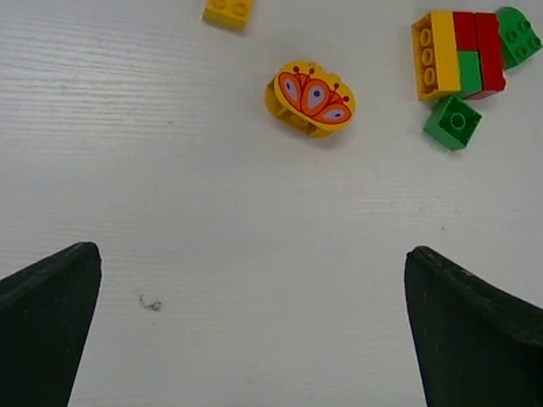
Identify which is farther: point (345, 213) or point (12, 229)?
point (345, 213)

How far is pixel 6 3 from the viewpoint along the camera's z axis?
356 mm

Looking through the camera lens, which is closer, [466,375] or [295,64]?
[466,375]

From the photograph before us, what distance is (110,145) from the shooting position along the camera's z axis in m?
0.37

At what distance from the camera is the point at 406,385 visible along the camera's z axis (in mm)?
410

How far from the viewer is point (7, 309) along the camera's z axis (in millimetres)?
98

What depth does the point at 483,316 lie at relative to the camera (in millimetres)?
93

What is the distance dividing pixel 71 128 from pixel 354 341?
257 mm

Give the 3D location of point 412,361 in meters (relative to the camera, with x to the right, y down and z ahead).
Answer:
(0.109, 0.122, 0.412)

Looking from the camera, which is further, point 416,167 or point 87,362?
point 416,167

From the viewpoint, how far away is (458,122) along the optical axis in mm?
418

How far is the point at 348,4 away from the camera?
420 mm

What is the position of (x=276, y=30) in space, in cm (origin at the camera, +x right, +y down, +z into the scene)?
(0.4, -13.2, 40.3)

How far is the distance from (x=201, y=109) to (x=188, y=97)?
0.01m

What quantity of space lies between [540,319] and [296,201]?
1.007ft

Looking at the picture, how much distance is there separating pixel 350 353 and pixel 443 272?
11.76 inches

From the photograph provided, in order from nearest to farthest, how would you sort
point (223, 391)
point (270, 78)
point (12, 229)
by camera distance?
point (12, 229) < point (223, 391) < point (270, 78)

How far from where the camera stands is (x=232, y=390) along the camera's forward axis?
1.237 feet

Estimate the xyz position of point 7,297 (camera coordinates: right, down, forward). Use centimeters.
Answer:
(-5.1, 1.8, 10.2)

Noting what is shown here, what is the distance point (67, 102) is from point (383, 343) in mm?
291

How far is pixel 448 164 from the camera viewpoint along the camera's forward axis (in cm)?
43.2

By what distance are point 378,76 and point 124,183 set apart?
0.21 m

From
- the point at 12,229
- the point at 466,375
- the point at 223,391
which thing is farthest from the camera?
the point at 223,391
